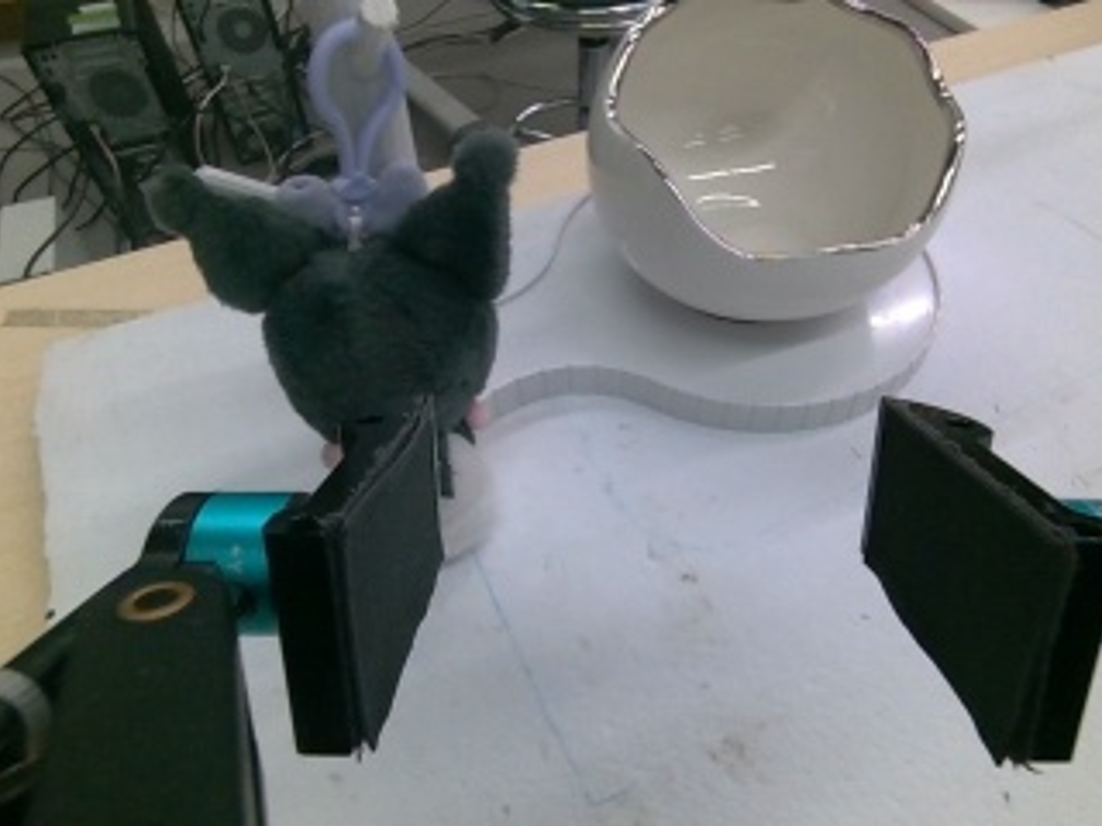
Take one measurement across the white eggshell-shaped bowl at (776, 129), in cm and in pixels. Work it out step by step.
Physical span ≈ 12.7 cm
Edges: (590, 160), (959, 160)
Span in the image = 959 - 590 = 369 px
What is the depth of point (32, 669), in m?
0.06
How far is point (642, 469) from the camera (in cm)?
27.3
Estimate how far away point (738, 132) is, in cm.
32.3
